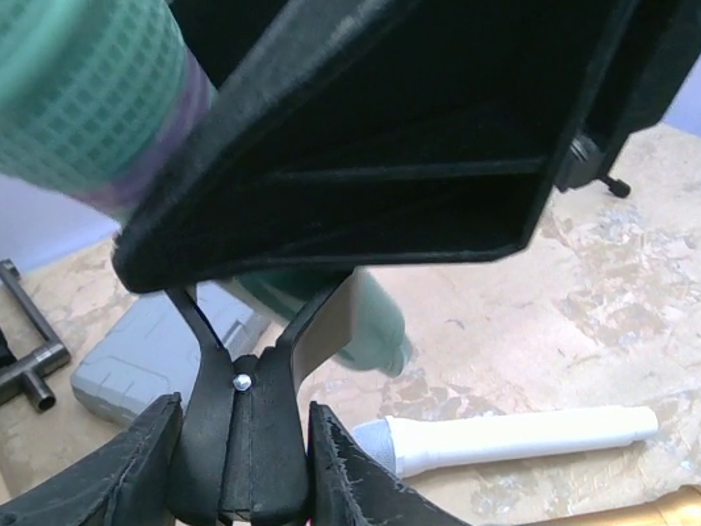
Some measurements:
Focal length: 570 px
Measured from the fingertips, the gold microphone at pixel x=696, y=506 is 362 millimetres away.
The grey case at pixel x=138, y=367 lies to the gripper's left.
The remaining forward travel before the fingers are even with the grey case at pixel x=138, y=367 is 214 millimetres.
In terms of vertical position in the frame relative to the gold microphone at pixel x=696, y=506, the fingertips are further up.
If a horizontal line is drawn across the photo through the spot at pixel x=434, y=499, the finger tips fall above it.
